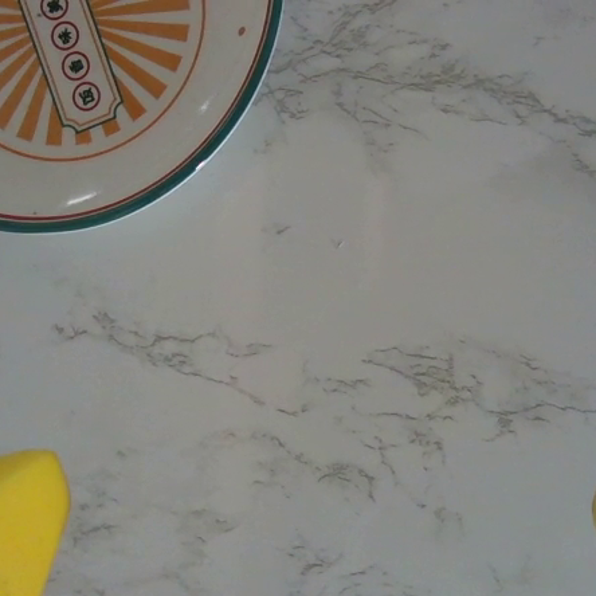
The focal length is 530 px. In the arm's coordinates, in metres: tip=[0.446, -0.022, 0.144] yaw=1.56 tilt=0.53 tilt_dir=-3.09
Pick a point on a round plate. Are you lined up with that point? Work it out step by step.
Round plate: pixel (54, 114)
Spot straight below the gripper: (344, 393)
Gap right in the picture ≈ -0.128 m
Gap up in the picture ≈ 0.122 m
Picture right, in the arm's axes = (cos(yaw), sin(yaw)) = (cos(1.56), sin(1.56)) = (0.011, 1.000)
Picture up, in the arm's axes = (-sin(yaw), cos(yaw)) = (-1.000, 0.011)
Move = gap right × picture right + gap up × picture up = -0.128 × (0.011, 1.000) + 0.122 × (-1.000, 0.011) = (-0.123, -0.127) m
New position = tip + move = (0.446, -0.022) + (-0.123, -0.127) = (0.323, -0.149) m
Distance to move = √((-0.123)² + (-0.127)²) = 0.177 m
Lined up (within 0.02 m)? 0.177 ≥ 0.02, so no
